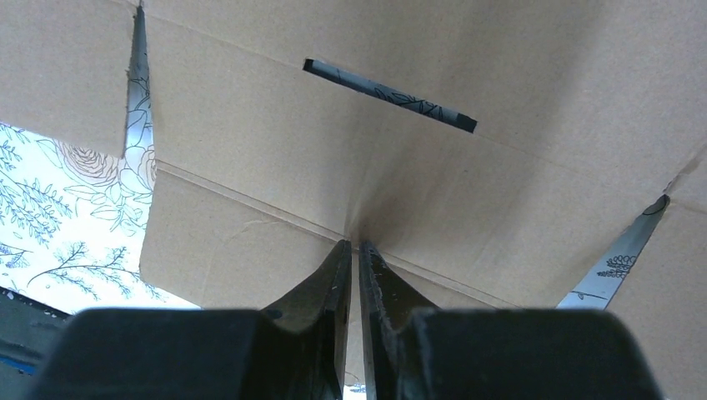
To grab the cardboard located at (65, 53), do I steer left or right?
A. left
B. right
A
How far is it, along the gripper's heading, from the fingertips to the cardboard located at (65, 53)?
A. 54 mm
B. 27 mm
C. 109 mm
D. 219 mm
A
